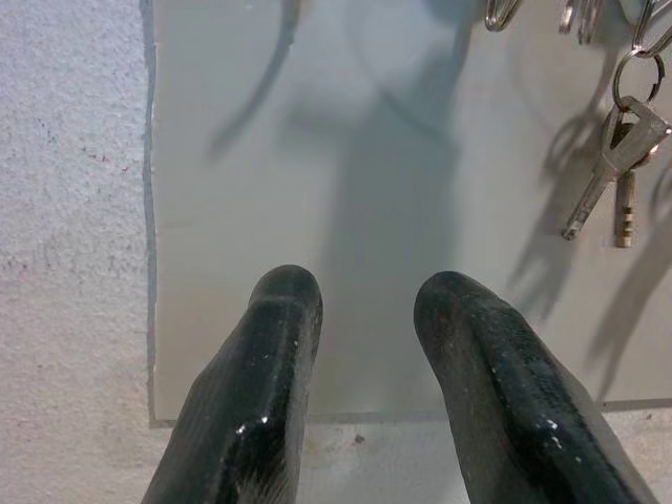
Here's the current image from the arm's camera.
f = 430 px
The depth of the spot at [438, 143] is 17.2 centimetres.
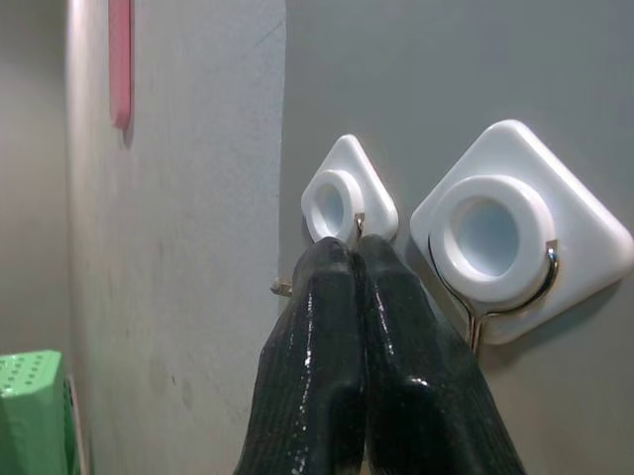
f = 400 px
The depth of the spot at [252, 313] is 22.0 centimetres.
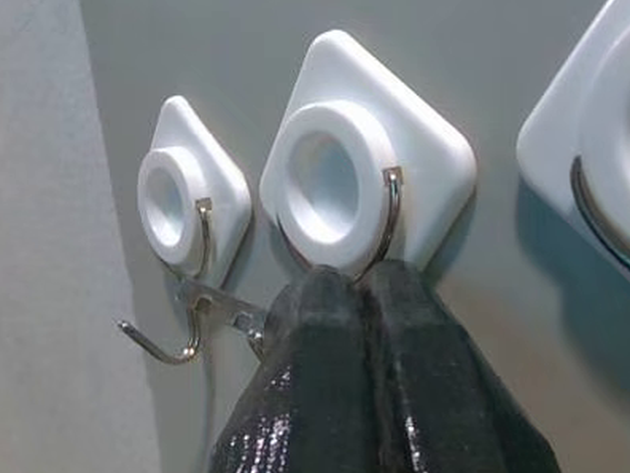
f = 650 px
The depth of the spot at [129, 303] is 21.4 centimetres.
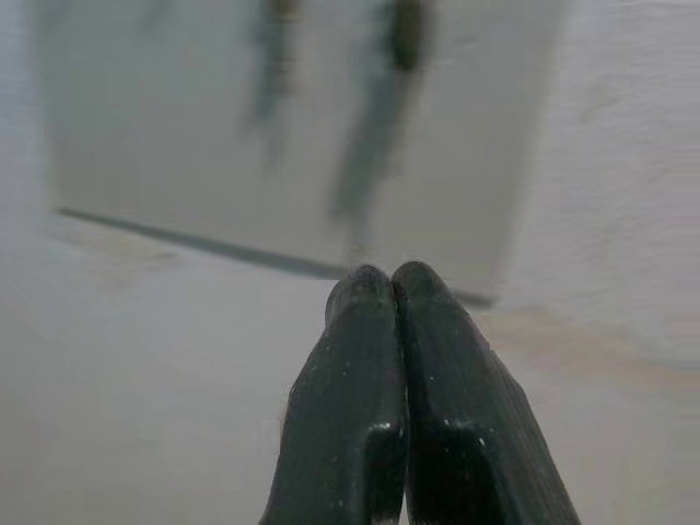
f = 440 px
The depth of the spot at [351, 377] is 6.2 centimetres.
